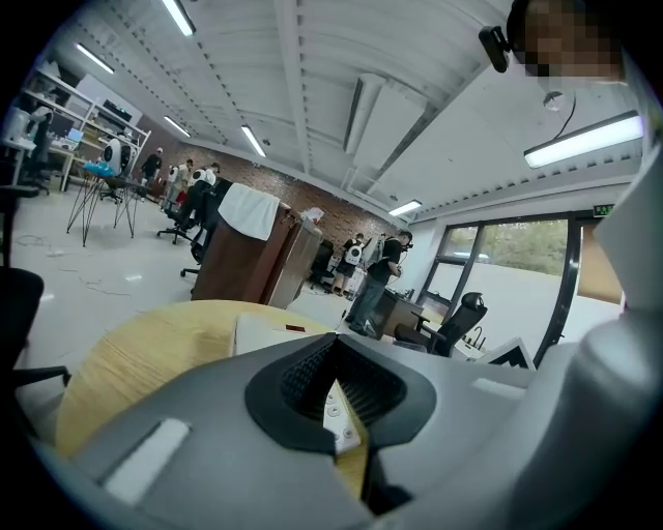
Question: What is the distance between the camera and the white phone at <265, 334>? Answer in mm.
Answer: I'd say 209 millimeters.

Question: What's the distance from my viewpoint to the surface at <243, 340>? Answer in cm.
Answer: Estimated at 18.1 centimeters.

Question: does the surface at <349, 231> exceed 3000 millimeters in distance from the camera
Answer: Yes.

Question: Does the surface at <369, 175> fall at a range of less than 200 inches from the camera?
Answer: Yes.

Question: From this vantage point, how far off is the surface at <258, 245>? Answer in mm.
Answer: I'd estimate 763 millimeters.

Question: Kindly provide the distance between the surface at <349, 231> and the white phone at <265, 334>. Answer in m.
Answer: Just about 4.280 meters.

